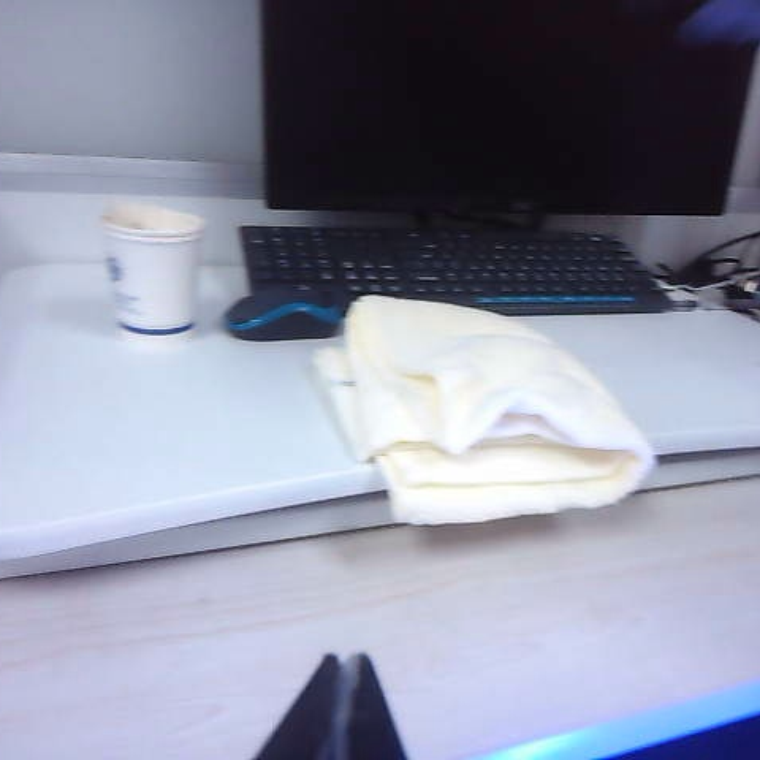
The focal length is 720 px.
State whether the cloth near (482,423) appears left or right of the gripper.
right
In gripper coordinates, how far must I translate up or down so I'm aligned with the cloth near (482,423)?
down by 5.3 inches
